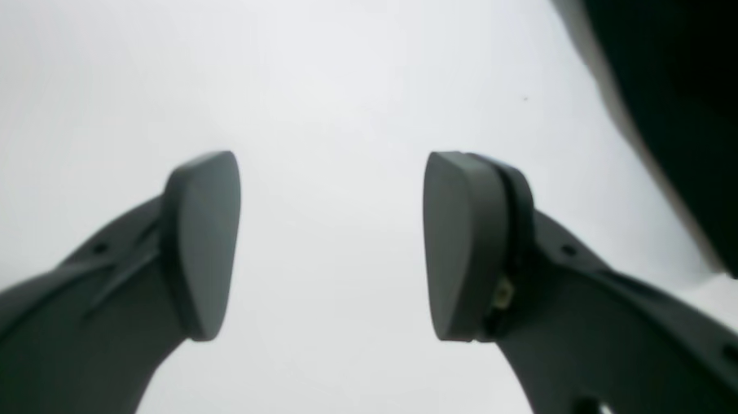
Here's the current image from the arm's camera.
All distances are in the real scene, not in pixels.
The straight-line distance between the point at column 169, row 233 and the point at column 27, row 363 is 0.03 meters.
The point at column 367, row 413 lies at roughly 0.20 meters from the camera.
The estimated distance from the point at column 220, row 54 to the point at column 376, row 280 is 0.13 meters.
